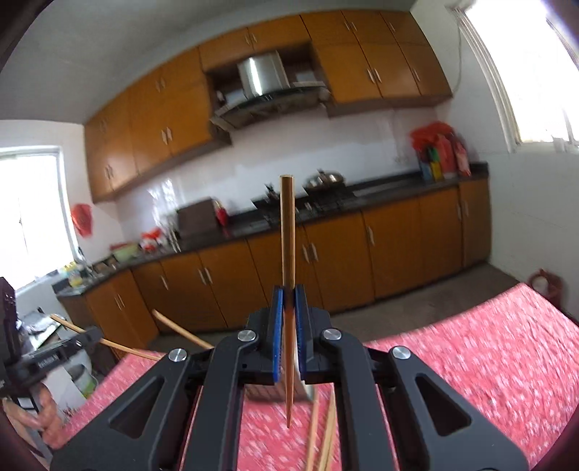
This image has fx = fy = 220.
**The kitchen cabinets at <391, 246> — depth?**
Its depth is about 1375 millimeters.

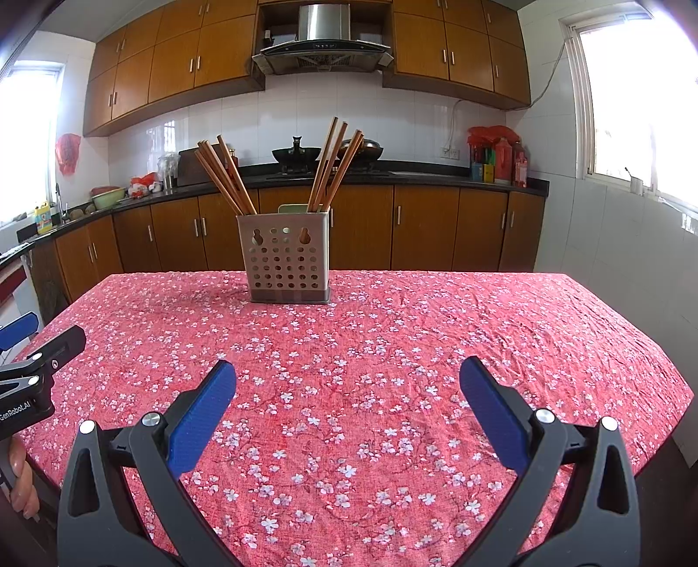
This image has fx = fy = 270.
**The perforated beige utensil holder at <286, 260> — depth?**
Its depth is about 395 millimeters.

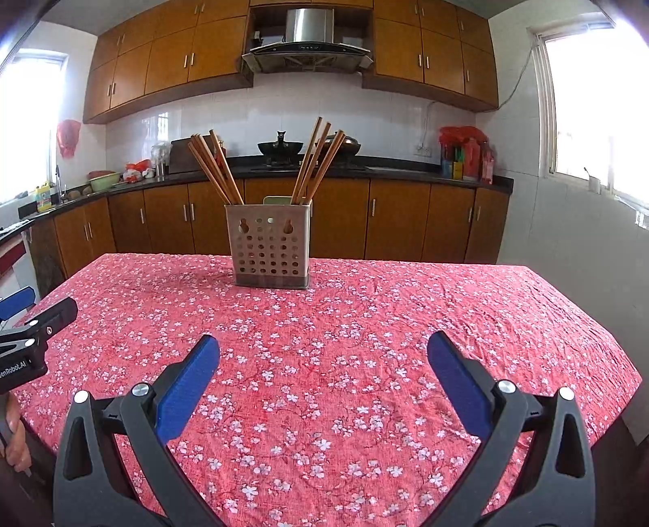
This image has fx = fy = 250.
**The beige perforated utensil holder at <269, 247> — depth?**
Its depth is about 397 millimeters.

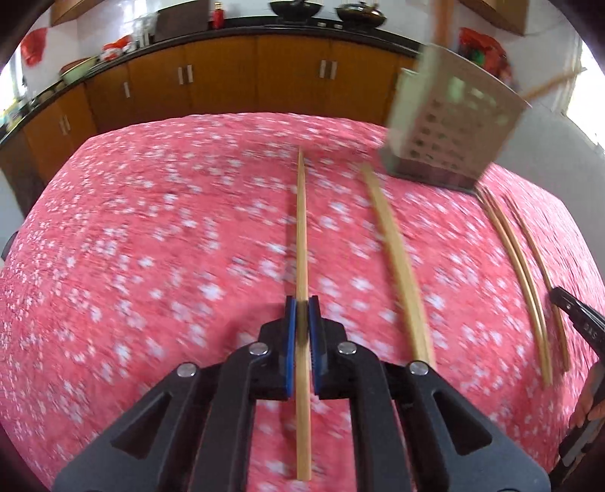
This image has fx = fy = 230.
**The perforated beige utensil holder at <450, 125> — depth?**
Its depth is about 160 millimeters.

